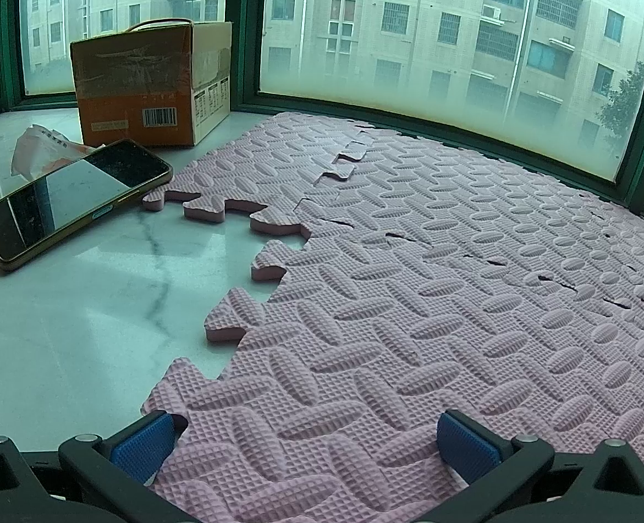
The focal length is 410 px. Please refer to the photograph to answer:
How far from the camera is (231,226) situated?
29.1cm

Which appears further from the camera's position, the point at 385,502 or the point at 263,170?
the point at 263,170

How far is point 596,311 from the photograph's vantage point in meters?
0.237

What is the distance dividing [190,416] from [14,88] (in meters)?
0.976

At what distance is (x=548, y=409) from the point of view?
0.535 feet

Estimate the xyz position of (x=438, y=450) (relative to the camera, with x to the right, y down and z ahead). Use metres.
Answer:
(0.046, 0.072, 0.143)

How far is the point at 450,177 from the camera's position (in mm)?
391

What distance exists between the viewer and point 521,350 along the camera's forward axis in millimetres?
196

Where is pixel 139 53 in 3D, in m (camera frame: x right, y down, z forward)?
(-0.190, -0.232, 0.370)

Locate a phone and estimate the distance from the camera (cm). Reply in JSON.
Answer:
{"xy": [73, 204], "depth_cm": 27.2}

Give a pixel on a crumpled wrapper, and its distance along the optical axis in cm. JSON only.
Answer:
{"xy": [40, 144], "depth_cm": 30.7}

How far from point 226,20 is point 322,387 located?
0.554m

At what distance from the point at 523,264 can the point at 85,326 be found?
0.288 meters

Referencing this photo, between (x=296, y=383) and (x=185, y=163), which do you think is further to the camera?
(x=185, y=163)

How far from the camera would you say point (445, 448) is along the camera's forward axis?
0.134 meters

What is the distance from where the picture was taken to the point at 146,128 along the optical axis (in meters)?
0.418

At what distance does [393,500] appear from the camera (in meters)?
0.123

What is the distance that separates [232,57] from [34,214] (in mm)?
394

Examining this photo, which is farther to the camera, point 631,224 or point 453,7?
point 453,7

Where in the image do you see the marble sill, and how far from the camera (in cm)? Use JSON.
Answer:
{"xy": [2, 342], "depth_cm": 17.3}

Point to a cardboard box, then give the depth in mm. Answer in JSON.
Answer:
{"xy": [150, 83], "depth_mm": 389}
